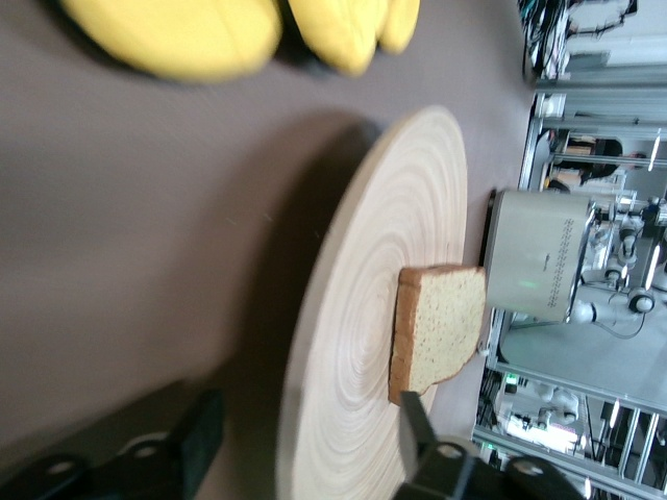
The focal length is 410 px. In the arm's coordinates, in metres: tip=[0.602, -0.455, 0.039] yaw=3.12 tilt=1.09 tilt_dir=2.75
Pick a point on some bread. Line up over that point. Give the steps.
Bread: at (441, 301)
Spot straight below the gripper: (307, 405)
Gap right in the picture: about 0.180 m
Gap up in the picture: about -0.043 m (measured in the arm's xy plane; from this camera angle, the point appears above the landing spot)
Picture right, in the arm's axes = (cos(yaw), sin(yaw)) = (cos(3.12), sin(3.12)) = (-1.000, 0.022)
Picture up, in the arm's axes = (-sin(yaw), cos(yaw)) = (-0.022, -1.000)
Move = gap right * picture right + gap up * picture up = 0.180 * (-1.000, 0.022) + (-0.043) * (-0.022, -1.000) = (-0.179, 0.047) m
Target = tip + move = (0.602, -0.455) + (-0.179, 0.047) = (0.423, -0.408) m
Length of the move = sqrt((-0.179)^2 + 0.047^2) = 0.185 m
Lined up before the move (within 0.02 m)? 0.185 >= 0.02, so no
